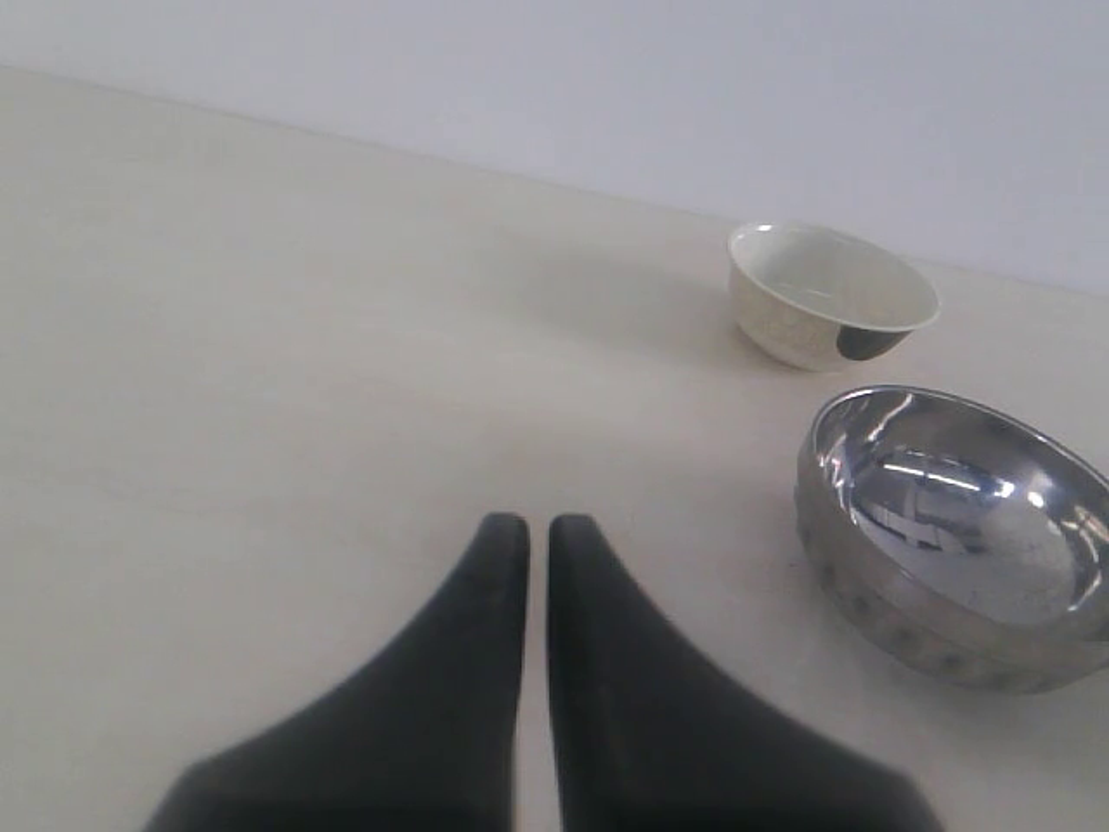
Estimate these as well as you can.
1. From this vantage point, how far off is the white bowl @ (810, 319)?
approx. 44.3cm
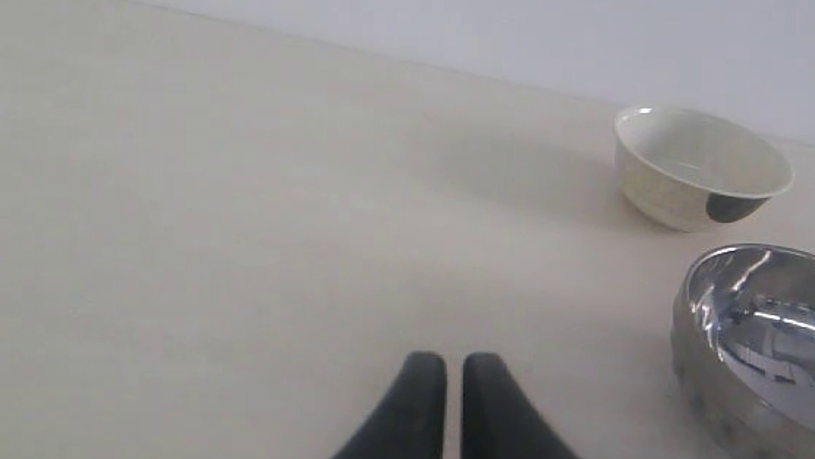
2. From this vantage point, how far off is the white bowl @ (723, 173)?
approx. 53.2cm
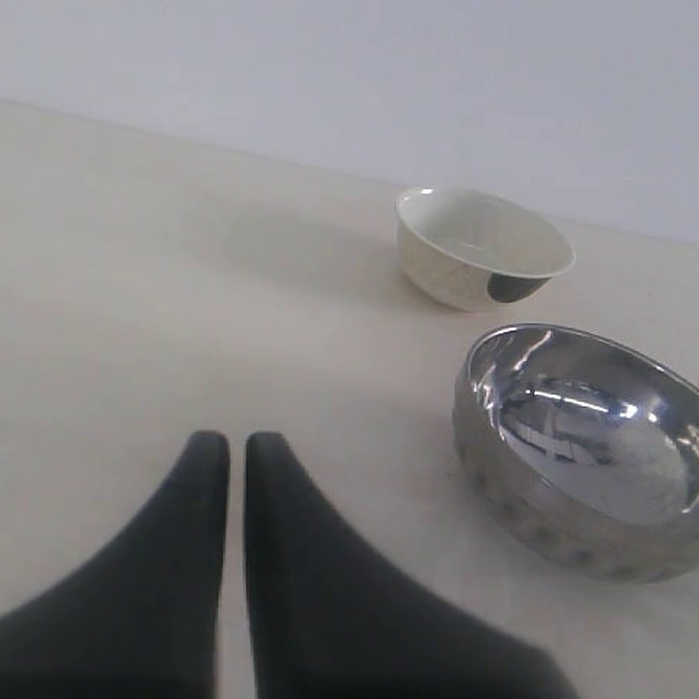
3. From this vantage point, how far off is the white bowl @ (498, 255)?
approx. 53.4cm
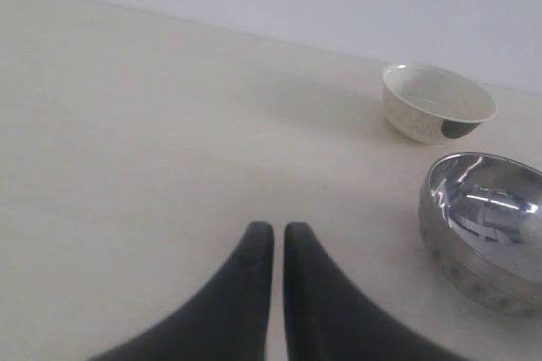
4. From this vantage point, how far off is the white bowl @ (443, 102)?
approx. 53.9cm
